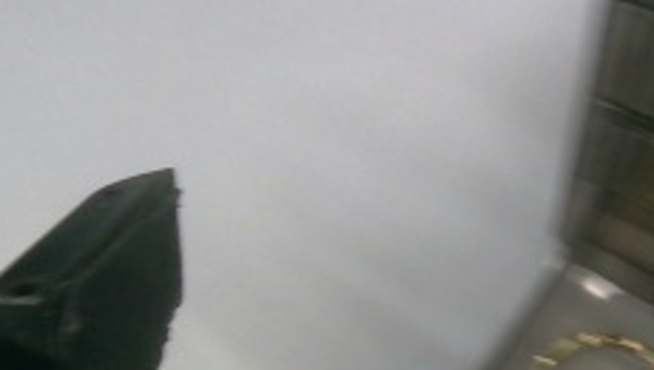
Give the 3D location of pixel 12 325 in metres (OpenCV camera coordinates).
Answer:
(-0.033, 0.015, 0.066)

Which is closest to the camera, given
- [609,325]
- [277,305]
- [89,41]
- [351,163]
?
[609,325]

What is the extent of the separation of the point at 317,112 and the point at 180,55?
0.257 ft

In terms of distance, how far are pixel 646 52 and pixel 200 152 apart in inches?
6.90

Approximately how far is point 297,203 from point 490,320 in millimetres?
81

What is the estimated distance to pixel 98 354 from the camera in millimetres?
72

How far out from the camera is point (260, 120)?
25.4 centimetres

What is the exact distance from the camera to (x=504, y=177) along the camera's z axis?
217mm

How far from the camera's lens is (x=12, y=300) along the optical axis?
0.066 m

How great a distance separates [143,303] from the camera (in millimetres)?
84

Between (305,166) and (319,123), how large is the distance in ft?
0.068

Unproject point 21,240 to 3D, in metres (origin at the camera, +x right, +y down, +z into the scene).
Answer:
(-0.119, 0.022, 0.247)

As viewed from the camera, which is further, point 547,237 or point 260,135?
point 260,135

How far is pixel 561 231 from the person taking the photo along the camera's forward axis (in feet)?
0.648

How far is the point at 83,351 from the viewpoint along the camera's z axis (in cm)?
7.0

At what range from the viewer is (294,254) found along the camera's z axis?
0.718 feet

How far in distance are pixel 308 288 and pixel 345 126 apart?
6.9 cm

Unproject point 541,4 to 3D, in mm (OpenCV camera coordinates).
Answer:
(92, -77, 258)

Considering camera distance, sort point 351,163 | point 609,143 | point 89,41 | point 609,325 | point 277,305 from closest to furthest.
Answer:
point 609,143 < point 609,325 < point 277,305 < point 351,163 < point 89,41

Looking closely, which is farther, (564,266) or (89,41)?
(89,41)

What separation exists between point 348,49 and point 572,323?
0.145m

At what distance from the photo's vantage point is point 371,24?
0.891 ft
